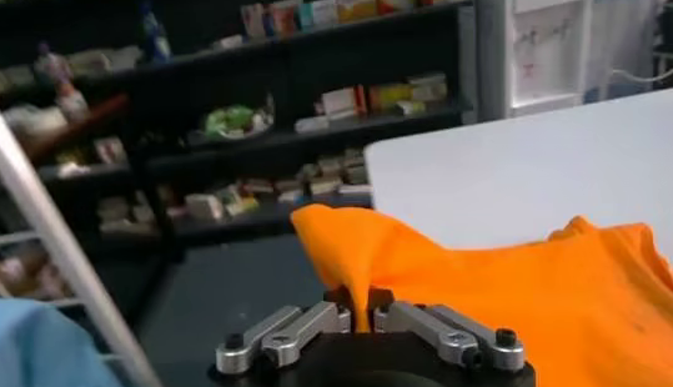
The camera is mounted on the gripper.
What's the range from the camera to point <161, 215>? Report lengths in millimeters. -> 1676 mm
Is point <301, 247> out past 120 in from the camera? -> no
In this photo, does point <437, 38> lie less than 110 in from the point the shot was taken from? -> yes
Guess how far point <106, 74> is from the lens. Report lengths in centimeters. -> 154.8 cm
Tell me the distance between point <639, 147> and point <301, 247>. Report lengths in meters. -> 1.396 m
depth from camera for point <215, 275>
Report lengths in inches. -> 66.0 in
